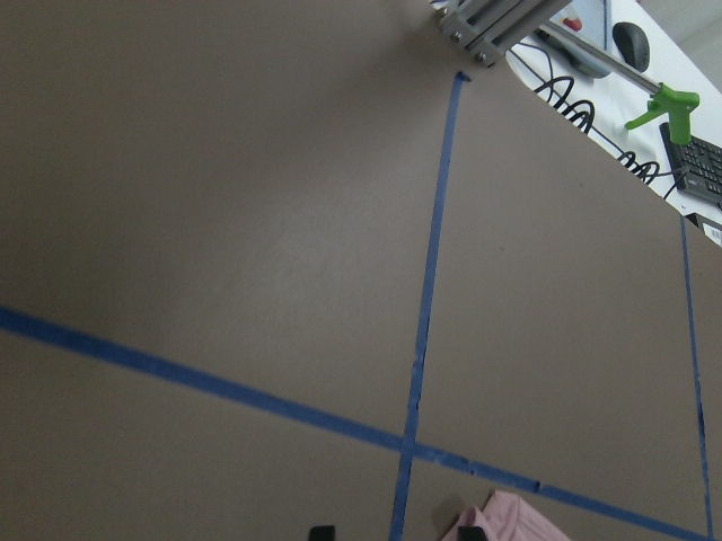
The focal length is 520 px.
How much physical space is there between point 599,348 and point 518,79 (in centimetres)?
28.6

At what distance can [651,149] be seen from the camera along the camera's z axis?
0.95 m

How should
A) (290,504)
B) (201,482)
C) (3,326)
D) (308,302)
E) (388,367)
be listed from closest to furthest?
1. (3,326)
2. (201,482)
3. (290,504)
4. (308,302)
5. (388,367)

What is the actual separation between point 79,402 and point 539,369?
1.105 feet

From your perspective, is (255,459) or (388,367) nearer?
(255,459)

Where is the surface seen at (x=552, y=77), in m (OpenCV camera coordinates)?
(0.292, -0.302, 0.804)

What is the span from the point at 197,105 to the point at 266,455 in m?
0.21

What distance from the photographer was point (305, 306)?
32.2 centimetres

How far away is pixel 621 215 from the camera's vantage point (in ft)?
1.95

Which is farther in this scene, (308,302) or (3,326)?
(308,302)

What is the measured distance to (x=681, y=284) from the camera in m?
0.64

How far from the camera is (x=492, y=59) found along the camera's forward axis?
0.50 meters

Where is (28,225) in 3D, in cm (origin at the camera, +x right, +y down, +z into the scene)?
(-15.8, -2.3, 24.9)

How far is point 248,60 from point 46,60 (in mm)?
122

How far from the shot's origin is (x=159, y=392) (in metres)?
0.26

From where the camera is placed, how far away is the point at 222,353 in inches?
11.12

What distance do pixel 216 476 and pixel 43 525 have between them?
7.6 centimetres

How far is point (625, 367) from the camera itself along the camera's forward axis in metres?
0.51

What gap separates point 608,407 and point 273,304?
337 mm

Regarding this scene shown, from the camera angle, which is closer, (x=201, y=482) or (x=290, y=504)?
(x=201, y=482)

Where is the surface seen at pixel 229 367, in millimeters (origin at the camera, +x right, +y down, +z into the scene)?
(-71, 51, 283)

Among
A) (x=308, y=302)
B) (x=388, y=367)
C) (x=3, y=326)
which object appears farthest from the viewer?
(x=388, y=367)

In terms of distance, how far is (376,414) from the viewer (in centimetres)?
33.0
